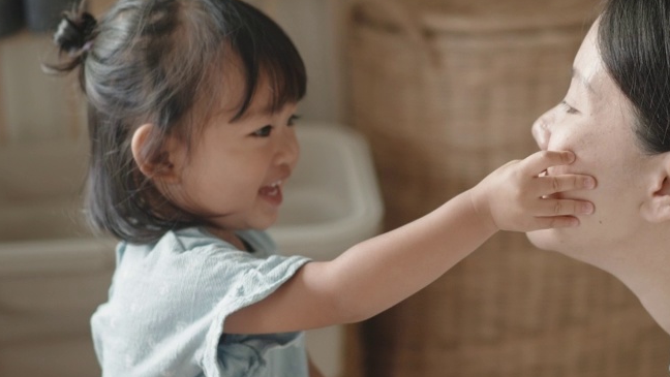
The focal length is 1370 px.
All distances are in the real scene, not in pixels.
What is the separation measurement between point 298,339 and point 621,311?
3.95 ft

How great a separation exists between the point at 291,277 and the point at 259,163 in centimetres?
15

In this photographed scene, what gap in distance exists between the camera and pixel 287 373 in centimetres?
132

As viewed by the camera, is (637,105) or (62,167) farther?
(62,167)

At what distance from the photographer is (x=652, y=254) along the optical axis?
1109 millimetres

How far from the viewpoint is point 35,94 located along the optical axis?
224cm

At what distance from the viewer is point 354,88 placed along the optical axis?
2433 mm

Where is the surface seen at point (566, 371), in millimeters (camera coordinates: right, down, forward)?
(402, 319, 2373)

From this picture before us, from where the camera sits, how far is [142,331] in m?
1.23

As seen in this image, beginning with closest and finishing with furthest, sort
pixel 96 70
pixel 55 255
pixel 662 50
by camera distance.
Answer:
pixel 662 50 → pixel 96 70 → pixel 55 255

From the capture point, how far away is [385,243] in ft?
3.74

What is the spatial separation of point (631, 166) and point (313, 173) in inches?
49.6

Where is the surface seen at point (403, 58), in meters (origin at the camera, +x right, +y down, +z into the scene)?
(0.11, -0.22, 2.27)

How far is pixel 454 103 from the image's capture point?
223 centimetres

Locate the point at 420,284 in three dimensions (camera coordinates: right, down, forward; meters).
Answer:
(0.07, 0.08, 1.14)

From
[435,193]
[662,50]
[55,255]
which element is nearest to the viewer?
[662,50]

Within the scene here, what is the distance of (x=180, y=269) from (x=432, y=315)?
120 centimetres

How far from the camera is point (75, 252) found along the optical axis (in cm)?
193

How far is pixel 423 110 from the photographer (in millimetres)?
2266

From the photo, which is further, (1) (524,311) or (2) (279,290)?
(1) (524,311)

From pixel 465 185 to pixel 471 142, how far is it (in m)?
0.07

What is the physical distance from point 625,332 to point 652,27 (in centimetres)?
141
